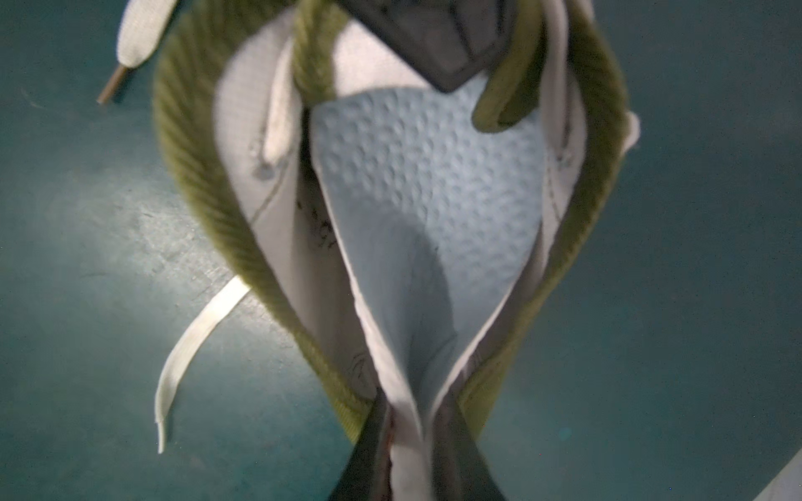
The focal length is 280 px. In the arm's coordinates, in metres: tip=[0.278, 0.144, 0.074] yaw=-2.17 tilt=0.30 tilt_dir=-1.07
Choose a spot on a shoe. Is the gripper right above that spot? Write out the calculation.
Shoe: at (195, 186)
Going straight down, the gripper lands at: (407, 406)
Gap right in the image ≈ -0.043 m
Gap up in the image ≈ 0.068 m
Image right, in the arm's axes = (cos(yaw), sin(yaw)) = (cos(-2.17), sin(-2.17)) = (-0.564, -0.826)
Image up, in the arm's axes = (-sin(yaw), cos(yaw)) = (0.826, -0.564)
Move = gap right × image right + gap up × image up = -0.043 × (-0.564, -0.826) + 0.068 × (0.826, -0.564) = (0.080, -0.003) m
New position = tip + move = (0.278, 0.144) + (0.080, -0.003) = (0.358, 0.141) m
Distance to move = √(0.080² + (-0.003)²) = 0.080 m
Lined up (within 0.02 m)? 0.080 ≥ 0.02, so no
